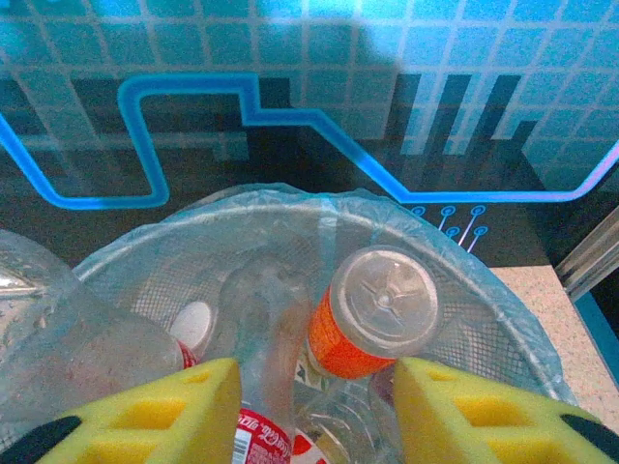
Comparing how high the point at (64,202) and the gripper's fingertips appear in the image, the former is higher.
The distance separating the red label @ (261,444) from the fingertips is 7.9 centimeters.
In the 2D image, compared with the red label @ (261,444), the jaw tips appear higher.
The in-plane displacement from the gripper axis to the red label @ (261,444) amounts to 2.1 centimeters to the left and 7.0 centimeters down.
